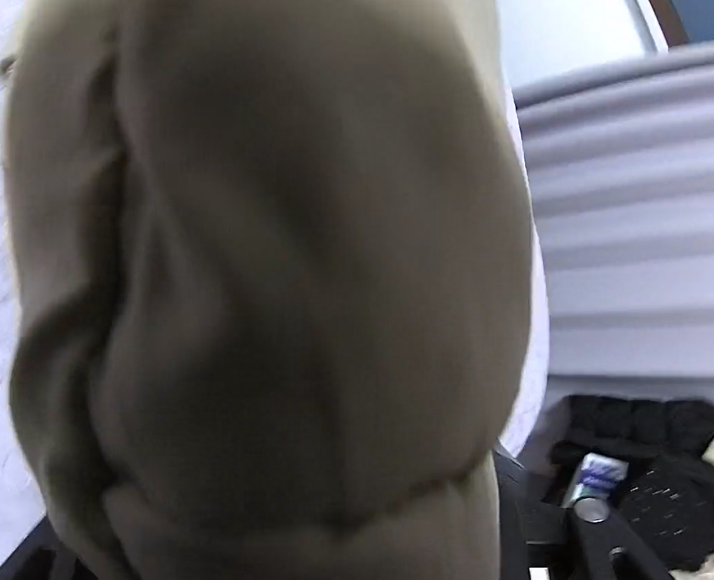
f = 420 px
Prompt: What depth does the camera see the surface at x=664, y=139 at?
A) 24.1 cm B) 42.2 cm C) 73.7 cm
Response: C

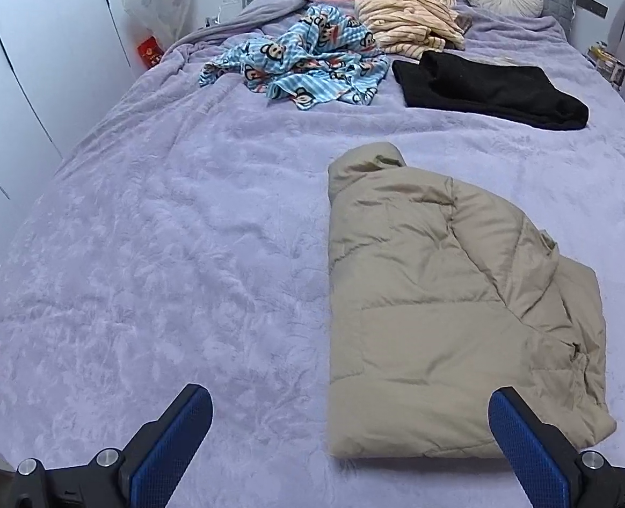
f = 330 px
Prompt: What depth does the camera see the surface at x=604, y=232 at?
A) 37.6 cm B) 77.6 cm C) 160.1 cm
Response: A

